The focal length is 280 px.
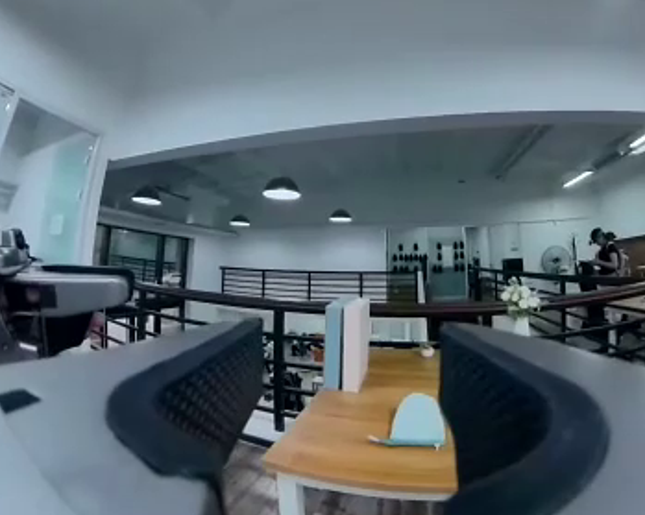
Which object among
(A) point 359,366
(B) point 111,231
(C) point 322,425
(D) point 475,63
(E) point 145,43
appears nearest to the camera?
(C) point 322,425

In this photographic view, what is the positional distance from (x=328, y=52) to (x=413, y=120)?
0.88 meters

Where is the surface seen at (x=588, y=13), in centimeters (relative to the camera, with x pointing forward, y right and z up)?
(103.0, 208.6, 176.8)

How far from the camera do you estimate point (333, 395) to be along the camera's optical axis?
3.305 ft

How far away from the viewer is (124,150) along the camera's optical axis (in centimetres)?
230.4

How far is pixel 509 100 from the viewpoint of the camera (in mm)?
1308

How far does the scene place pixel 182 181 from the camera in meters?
5.34

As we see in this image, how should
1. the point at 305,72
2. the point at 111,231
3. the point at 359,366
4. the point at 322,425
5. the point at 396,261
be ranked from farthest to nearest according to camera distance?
the point at 396,261 → the point at 111,231 → the point at 305,72 → the point at 359,366 → the point at 322,425

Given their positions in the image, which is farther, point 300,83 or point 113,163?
point 113,163

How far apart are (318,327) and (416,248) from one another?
309.8cm

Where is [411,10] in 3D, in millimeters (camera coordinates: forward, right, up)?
(1505, 654, 1861)

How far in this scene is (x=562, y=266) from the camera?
4740 mm

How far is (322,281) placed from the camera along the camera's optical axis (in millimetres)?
7286

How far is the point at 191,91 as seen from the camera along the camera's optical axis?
2088 mm

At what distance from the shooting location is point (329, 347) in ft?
3.45

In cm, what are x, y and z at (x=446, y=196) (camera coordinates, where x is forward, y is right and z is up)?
(569.5, 274.7, 127.2)

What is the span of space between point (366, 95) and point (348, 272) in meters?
5.58

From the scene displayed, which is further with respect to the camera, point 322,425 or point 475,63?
point 475,63

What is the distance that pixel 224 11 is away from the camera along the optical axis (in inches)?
77.15

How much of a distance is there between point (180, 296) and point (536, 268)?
6.20 meters

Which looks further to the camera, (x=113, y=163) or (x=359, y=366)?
(x=113, y=163)

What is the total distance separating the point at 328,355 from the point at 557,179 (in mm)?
6648

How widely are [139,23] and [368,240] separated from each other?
20.043 ft
